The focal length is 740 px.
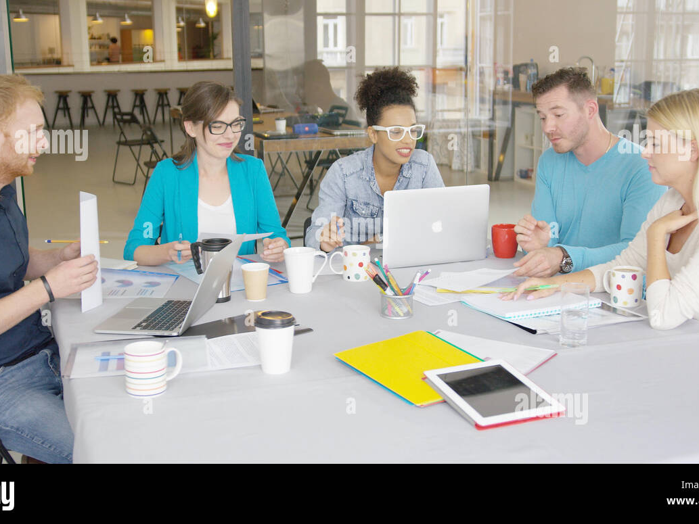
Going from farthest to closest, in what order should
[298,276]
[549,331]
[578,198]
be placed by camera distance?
[578,198], [298,276], [549,331]

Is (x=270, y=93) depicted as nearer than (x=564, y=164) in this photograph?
No

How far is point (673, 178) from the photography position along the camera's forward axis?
78.6 inches

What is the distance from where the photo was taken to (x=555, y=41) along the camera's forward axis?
247 inches

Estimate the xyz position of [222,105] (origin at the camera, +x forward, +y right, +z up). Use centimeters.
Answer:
(273, -47, 58)

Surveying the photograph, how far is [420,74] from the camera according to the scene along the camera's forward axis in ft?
19.2

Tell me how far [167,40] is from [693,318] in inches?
194

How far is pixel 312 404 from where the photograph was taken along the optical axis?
1391 mm

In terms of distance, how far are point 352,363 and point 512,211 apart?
17.5 ft

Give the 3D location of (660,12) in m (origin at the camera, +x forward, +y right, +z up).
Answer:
(5.78, 2.44, 1.96)

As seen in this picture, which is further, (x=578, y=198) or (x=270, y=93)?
(x=270, y=93)

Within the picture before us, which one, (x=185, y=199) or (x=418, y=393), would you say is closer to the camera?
(x=418, y=393)

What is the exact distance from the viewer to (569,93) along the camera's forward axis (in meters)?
2.73

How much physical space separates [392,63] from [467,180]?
1309 millimetres

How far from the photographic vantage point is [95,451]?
1235 millimetres

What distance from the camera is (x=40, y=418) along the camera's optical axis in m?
1.81

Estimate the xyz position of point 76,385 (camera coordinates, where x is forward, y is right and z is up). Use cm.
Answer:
(149, -55, -25)

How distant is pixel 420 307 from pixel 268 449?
83 centimetres

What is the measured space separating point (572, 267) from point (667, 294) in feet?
1.86

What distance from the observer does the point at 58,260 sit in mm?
2349

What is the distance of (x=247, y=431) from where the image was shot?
1.29 meters

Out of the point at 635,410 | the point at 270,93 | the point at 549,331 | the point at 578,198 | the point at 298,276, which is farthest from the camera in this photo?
the point at 270,93

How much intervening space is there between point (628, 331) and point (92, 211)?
1377 millimetres
